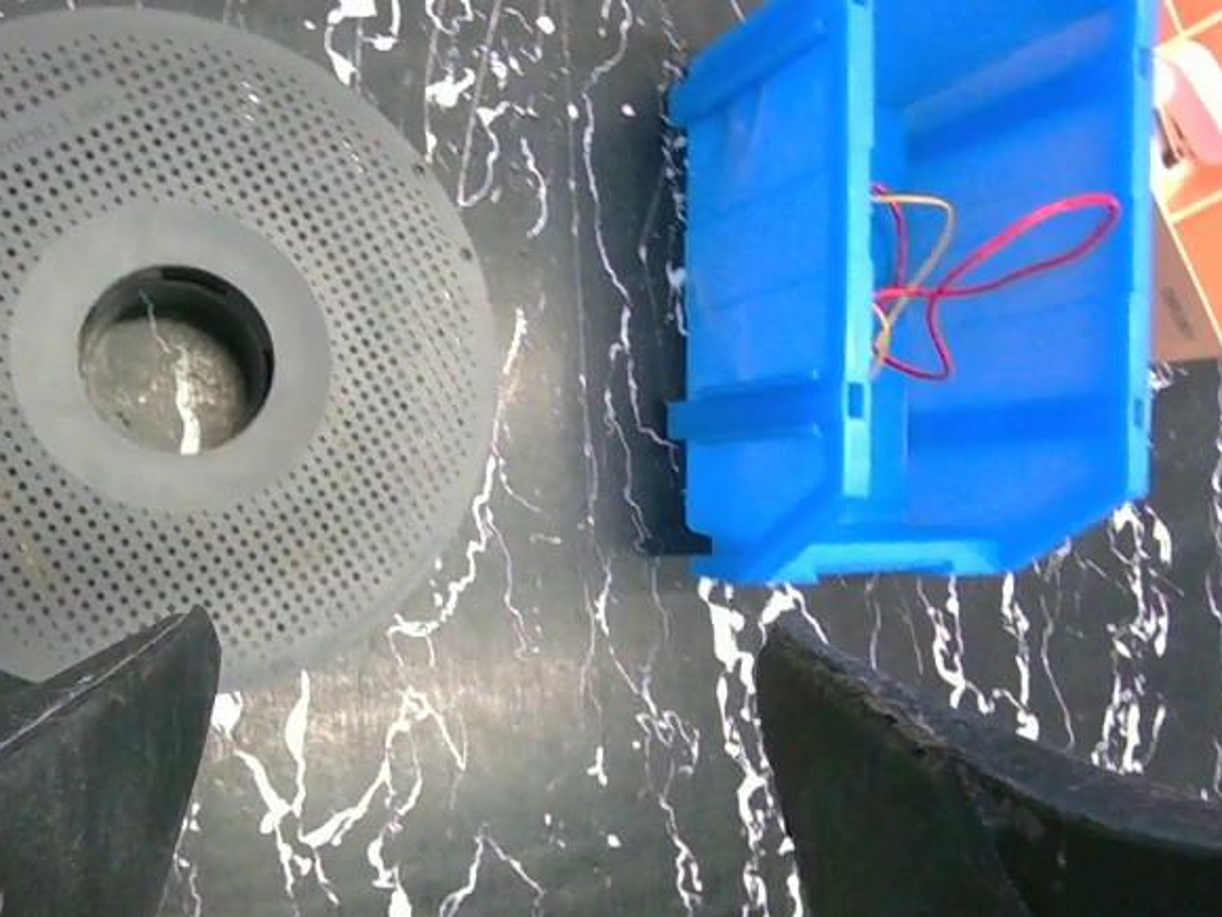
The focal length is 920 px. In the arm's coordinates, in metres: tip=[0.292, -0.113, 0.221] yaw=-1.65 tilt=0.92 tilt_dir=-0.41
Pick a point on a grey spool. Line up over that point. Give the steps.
Grey spool: pixel (110, 148)
Going straight down, the gripper lands at: (306, 562)
Error right in the image ~ -0.055 m
Error up in the image ~ 0.118 m
Image right, in the arm's axes = (cos(yaw), sin(yaw)) = (cos(-1.65), sin(-1.65)) = (-0.079, -0.997)
Image up, in the arm's axes = (-sin(yaw), cos(yaw)) = (0.997, -0.079)
Move = error right * image right + error up * image up = -0.055 * (-0.079, -0.997) + 0.118 * (0.997, -0.079) = (0.122, 0.046) m
New position = tip + move = (0.292, -0.113) + (0.122, 0.046) = (0.414, -0.067) m
Length of the move = sqrt(0.122**2 + 0.046**2) = 0.130 m
Lined up before the move (within 0.02 m)? 0.130 >= 0.02, so no
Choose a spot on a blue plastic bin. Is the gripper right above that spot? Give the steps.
Blue plastic bin: pixel (959, 100)
Going straight down, the gripper lands at: (306, 562)
Error right in the image ~ 0.306 m
Error up in the image ~ 0.202 m
Image right, in the arm's axes = (cos(yaw), sin(yaw)) = (cos(-1.65), sin(-1.65)) = (-0.079, -0.997)
Image up, in the arm's axes = (-sin(yaw), cos(yaw)) = (0.997, -0.079)
Move = error right * image right + error up * image up = 0.306 * (-0.079, -0.997) + 0.202 * (0.997, -0.079) = (0.177, -0.321) m
New position = tip + move = (0.292, -0.113) + (0.177, -0.321) = (0.469, -0.434) m
Length of the move = sqrt(0.177**2 + (-0.321)**2) = 0.367 m
Lined up (within 0.02 m)? 0.367 >= 0.02, so no
